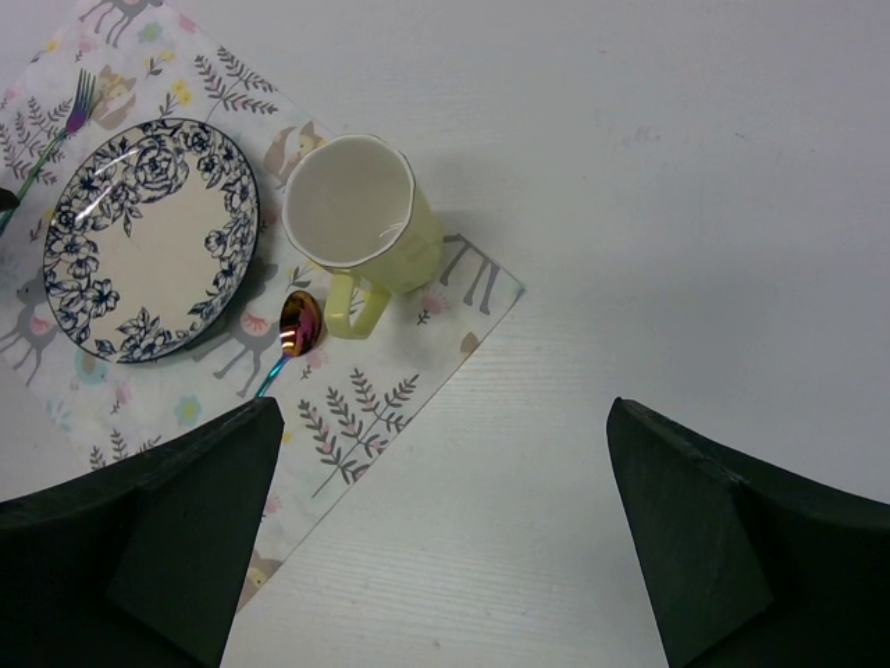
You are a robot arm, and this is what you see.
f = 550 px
Split the photo with one vertical cut so the fork at (85, 96) and the pale yellow-green mug at (356, 212) land in different parts: is the fork at (85, 96) in the left or right part?
a: right
b: left
Answer: b: left
Counting sideways only, which of the fork at (85, 96) or the pale yellow-green mug at (356, 212) sits farther from the left side of the frame?
a: the fork
b: the pale yellow-green mug
Answer: b: the pale yellow-green mug
If depth is the z coordinate along the optical axis, pointing away from the lens, is the depth of the fork at (85, 96) higher than that of the pale yellow-green mug at (356, 212)?
a: no
b: yes
Answer: b: yes
At a constant speed, which of the pale yellow-green mug at (356, 212) or the fork at (85, 96) would the camera reach later if heading straight for it?
a: the fork
b: the pale yellow-green mug
Answer: a: the fork
